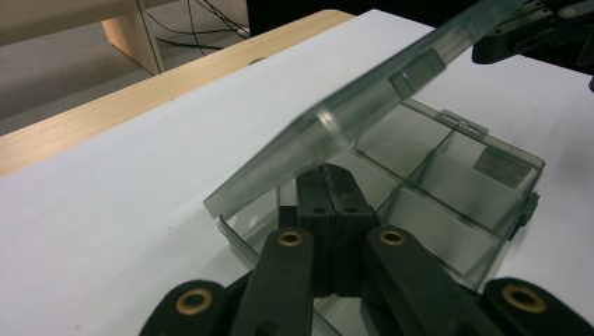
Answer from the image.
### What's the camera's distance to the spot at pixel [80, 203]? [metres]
That's 0.233 metres.

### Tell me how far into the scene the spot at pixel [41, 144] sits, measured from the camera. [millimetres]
306 millimetres, roughly.

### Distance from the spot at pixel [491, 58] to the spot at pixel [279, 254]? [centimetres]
Just about 21.2 centimetres.

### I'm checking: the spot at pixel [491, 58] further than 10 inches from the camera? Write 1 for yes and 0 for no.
0

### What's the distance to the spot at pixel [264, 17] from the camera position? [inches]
Roughly 49.0 inches from the viewpoint.

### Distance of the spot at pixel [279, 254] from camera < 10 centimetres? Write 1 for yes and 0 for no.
1

